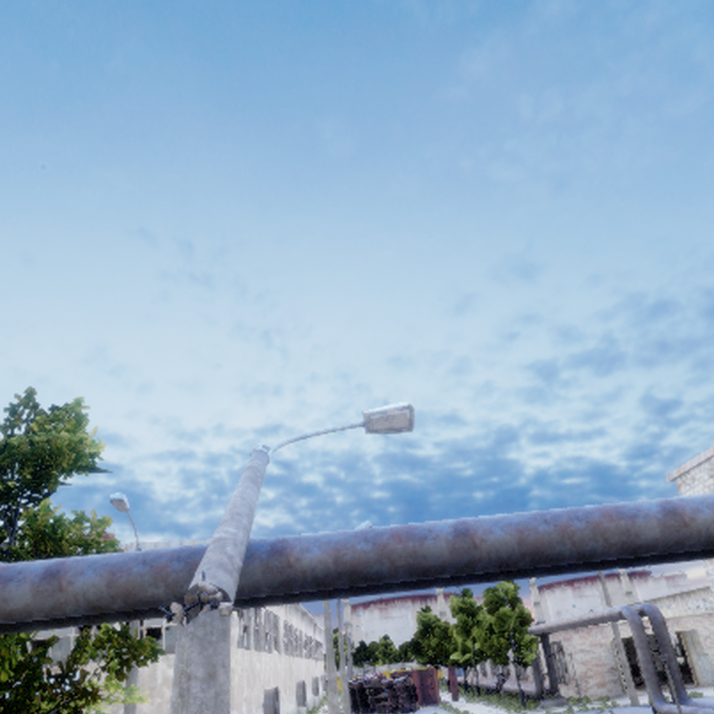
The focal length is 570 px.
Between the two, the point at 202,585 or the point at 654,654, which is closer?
the point at 202,585

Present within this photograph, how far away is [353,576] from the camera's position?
545cm

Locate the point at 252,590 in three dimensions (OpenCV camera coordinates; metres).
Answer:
(-1.04, 2.38, 5.43)

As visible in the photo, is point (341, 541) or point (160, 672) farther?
point (160, 672)

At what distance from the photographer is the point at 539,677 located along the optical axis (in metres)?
37.3

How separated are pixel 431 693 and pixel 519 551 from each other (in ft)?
176

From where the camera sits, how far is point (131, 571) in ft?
17.7

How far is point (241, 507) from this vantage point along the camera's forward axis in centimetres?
581

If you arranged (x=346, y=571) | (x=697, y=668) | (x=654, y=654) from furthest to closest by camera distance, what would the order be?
(x=654, y=654) > (x=697, y=668) > (x=346, y=571)

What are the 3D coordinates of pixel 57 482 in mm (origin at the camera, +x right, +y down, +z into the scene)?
(-5464, 2410, 10270)

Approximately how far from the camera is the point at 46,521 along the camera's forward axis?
10683mm

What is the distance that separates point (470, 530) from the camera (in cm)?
560

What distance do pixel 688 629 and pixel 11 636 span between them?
4752cm

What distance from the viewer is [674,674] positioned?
22737mm

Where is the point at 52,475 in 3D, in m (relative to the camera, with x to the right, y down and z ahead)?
(-5.83, 2.39, 10.78)

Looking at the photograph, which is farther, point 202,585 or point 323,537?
point 323,537

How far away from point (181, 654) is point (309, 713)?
5994 cm

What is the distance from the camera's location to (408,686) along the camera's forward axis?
4548 cm

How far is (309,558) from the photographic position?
5.45 m

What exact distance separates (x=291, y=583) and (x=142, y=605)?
148cm

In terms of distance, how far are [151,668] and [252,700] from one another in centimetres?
615

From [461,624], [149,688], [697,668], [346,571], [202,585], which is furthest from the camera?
[461,624]

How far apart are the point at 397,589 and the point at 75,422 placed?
8.07 metres
